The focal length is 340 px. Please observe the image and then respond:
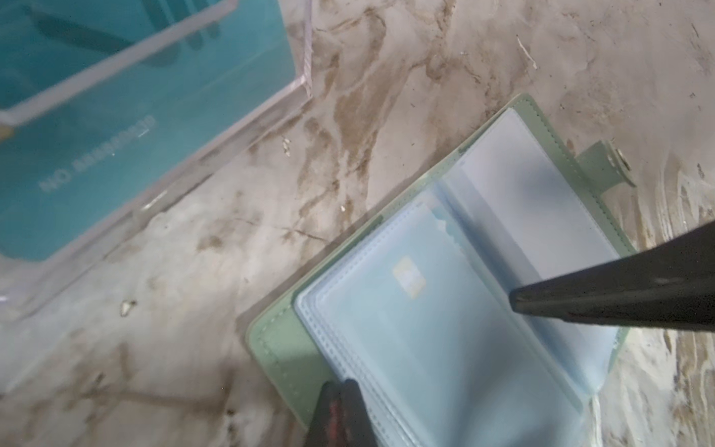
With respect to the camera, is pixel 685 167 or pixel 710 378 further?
pixel 685 167

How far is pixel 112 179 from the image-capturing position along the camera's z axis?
78 millimetres

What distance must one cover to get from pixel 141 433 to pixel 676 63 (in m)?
0.357

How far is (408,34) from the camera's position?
0.150m

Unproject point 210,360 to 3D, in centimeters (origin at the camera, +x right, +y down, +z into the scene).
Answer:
(-4.0, 3.5, 9.2)

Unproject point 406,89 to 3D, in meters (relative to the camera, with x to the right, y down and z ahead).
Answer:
(0.020, -0.052, 0.142)

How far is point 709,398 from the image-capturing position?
0.179m

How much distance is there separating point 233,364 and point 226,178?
5.1 cm

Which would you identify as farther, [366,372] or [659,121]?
[659,121]

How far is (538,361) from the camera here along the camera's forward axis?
125 mm

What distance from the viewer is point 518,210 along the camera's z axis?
0.457ft

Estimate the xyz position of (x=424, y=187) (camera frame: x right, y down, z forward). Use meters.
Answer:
(0.024, -0.012, 0.124)

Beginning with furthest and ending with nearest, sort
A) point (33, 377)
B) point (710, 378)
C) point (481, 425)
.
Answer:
point (710, 378) → point (481, 425) → point (33, 377)

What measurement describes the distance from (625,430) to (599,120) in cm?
14.1

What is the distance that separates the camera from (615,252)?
0.160 meters

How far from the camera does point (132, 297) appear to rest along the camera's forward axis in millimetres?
88

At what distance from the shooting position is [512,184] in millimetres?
141

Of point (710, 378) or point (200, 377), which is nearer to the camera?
point (200, 377)

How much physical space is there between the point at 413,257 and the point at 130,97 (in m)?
0.088

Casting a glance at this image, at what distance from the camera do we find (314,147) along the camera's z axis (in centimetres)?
11.9

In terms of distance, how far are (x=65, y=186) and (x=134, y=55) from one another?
0.031 metres

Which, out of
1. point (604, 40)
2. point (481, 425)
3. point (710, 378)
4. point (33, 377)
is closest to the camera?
point (33, 377)

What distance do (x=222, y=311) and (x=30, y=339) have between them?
0.043m
